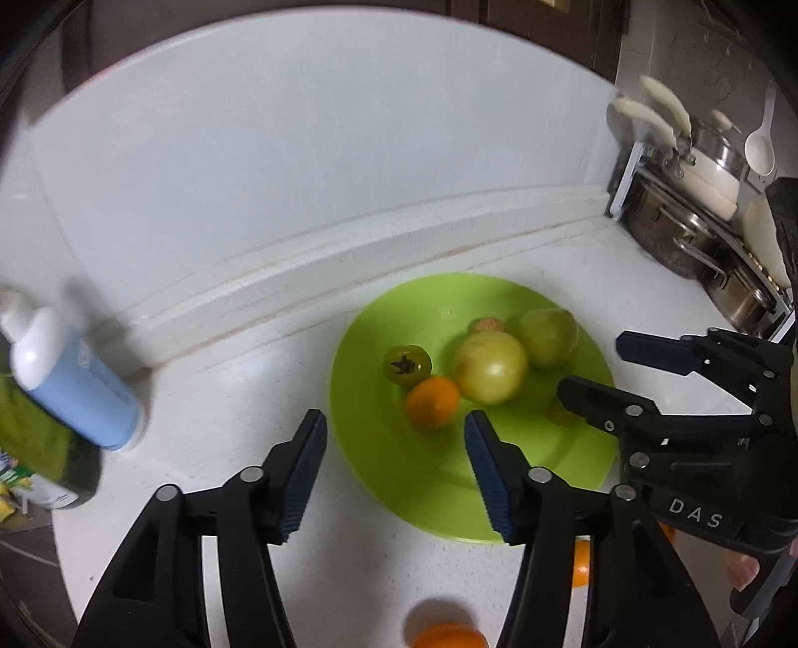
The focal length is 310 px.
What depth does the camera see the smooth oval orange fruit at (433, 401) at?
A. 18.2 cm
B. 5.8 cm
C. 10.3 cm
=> A. 18.2 cm
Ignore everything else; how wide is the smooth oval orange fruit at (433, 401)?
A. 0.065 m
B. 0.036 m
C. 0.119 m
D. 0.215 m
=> B. 0.036 m
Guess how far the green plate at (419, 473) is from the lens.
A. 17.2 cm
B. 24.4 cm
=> A. 17.2 cm
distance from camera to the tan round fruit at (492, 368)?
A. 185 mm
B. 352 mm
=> A. 185 mm
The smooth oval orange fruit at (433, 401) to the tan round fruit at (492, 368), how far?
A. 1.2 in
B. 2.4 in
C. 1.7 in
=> C. 1.7 in
